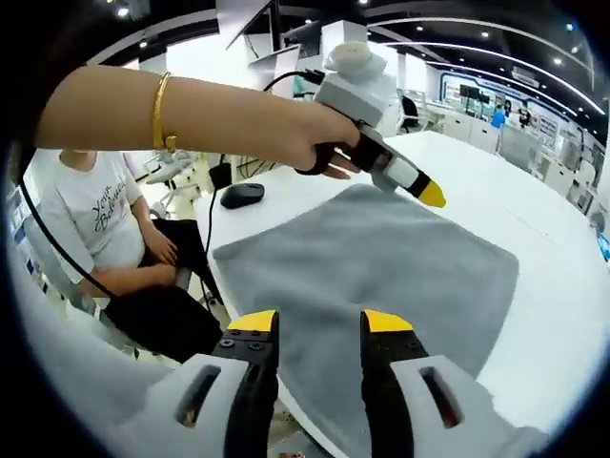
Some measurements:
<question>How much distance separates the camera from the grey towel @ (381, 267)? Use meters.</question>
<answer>From where the picture was taken, the grey towel @ (381, 267) is about 0.257 m away.</answer>
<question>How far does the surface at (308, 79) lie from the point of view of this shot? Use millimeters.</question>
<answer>The depth of the surface at (308, 79) is 166 mm.</answer>
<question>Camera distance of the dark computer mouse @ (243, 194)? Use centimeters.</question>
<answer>In this image, the depth of the dark computer mouse @ (243, 194) is roughly 39.2 cm.</answer>
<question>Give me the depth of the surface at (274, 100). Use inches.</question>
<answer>Relative to the camera, the surface at (274, 100) sits at a depth of 5.2 in.</answer>
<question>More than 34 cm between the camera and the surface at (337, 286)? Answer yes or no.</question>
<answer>no</answer>
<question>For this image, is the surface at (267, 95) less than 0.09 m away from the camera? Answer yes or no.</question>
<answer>no</answer>
